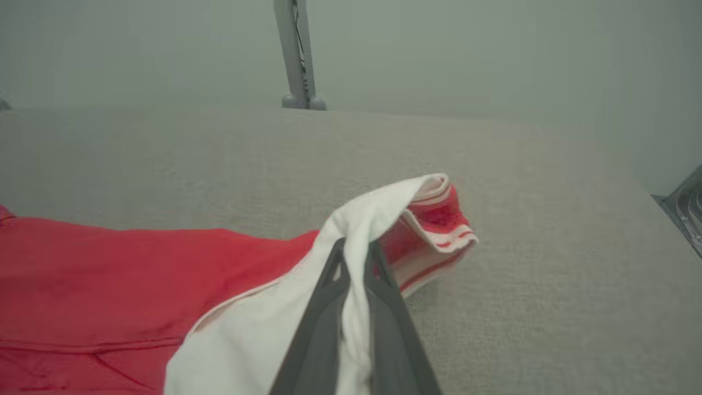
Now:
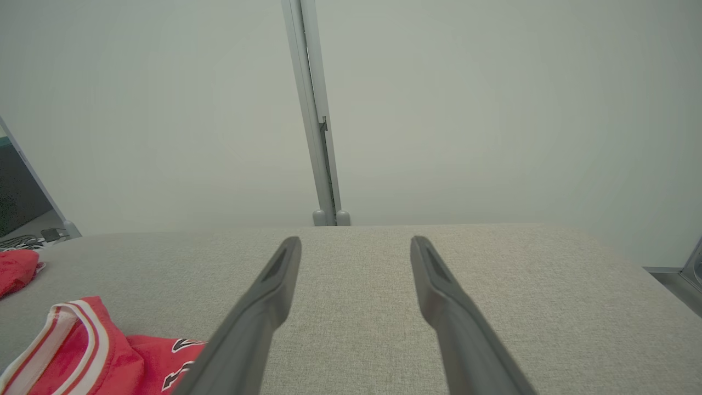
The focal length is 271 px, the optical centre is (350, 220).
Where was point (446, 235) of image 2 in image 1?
[430, 127]
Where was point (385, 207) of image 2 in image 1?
[368, 99]
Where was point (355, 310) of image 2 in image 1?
[303, 203]
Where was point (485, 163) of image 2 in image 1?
[493, 50]
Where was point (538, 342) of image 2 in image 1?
[512, 252]
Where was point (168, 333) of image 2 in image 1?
[76, 219]
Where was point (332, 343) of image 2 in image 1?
[269, 239]
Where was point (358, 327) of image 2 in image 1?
[304, 222]
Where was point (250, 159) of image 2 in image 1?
[202, 20]
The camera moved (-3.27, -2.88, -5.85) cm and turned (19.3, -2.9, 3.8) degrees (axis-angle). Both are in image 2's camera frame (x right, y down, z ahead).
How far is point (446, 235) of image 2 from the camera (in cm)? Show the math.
Same point in image 1: (430, 127)
Lens distortion: small
Without the rotation = (430, 127) rotated by (-19.3, 2.9, -3.8) degrees = (437, 216)
Disparity in y = 216 − 235 = -19 px
Pixels from centre = 216 − 220 = -4 px
Depth = (focal length × move down − pixels from centre × move ahead) / disparity = (271 × (-2.88) − (-4) × (-5.85)) / (-19) = (-780.48 − 23.4) / (-19) = -803.88 / (-19) = 42.3 cm
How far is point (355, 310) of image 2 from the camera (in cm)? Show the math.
Same point in image 1: (303, 203)
Lens distortion: small
Without the rotation = (303, 203) rotated by (-19.3, 2.9, -3.8) degrees = (318, 299)
Disparity in x = 318 − 355 = -37 px
Pixels from centre = 318 − 350 = -32 px
Depth = (focal length × move right − pixels from centre × move ahead) / disparity = (271 × (-3.27) − (-32) × (-5.85)) / (-37) = (-886.17 − 187.2) / (-37) = -1073.37 / (-37) = 29.0 cm
